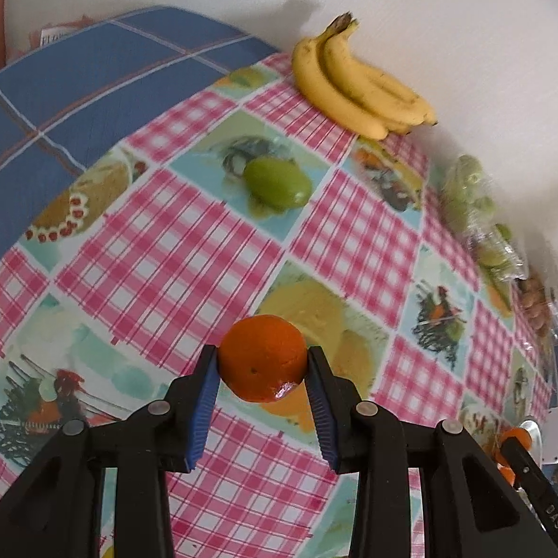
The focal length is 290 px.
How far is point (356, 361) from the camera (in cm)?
21.3
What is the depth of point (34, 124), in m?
0.19
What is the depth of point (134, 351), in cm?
16.5
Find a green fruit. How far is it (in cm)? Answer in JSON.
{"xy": [276, 182], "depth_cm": 21.7}
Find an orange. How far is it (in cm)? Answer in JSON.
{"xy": [263, 352], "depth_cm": 10.2}
